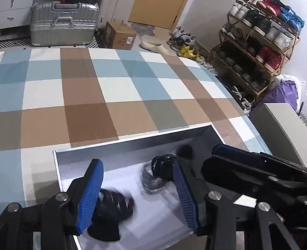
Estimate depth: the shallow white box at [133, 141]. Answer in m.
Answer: 0.156 m.
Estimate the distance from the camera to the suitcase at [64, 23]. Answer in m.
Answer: 0.880 m.
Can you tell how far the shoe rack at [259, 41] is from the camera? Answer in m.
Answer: 1.148 m.
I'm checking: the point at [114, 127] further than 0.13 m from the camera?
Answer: Yes.
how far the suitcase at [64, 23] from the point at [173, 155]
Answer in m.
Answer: 1.134 m.
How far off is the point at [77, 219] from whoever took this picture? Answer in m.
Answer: 0.062 m.
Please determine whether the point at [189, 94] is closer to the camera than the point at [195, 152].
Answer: No.
